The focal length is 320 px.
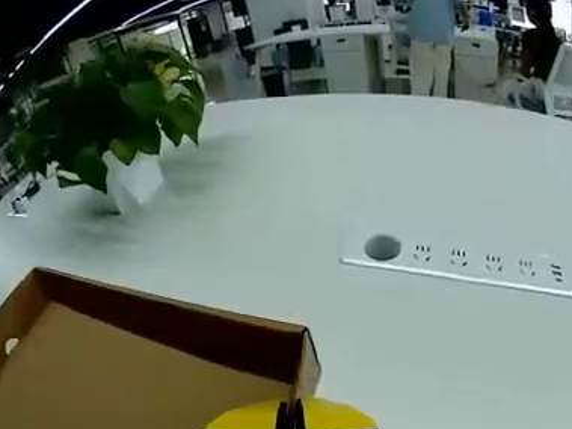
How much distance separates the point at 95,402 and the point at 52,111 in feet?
1.385

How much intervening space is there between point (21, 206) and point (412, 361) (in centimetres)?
118.2

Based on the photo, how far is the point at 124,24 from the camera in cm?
466.9

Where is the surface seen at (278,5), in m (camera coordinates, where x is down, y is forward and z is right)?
(-3.142, 4.011, -0.119)

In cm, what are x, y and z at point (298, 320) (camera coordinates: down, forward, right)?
(10.5, 30.2, 1.2)

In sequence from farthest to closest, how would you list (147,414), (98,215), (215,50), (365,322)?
(215,50)
(98,215)
(365,322)
(147,414)

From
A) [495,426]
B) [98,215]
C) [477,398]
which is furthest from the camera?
[98,215]

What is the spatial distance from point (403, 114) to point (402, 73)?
2.298 m

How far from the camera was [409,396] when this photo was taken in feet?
0.707

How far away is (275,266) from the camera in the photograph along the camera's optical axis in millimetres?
370

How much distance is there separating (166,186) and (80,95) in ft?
0.890

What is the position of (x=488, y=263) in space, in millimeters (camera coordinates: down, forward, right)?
(48, 307, 230)

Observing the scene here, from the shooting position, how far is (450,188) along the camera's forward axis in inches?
16.98

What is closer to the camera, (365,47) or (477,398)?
(477,398)

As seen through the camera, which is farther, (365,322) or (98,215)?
(98,215)

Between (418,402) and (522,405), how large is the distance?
99mm

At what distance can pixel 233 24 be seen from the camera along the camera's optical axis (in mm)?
4719

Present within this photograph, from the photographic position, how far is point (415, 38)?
1933 mm

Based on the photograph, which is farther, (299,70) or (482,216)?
(299,70)

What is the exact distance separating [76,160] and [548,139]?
92.1 centimetres

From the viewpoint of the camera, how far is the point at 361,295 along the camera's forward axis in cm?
31.2

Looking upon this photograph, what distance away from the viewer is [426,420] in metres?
0.195

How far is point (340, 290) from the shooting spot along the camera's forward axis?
0.322 metres
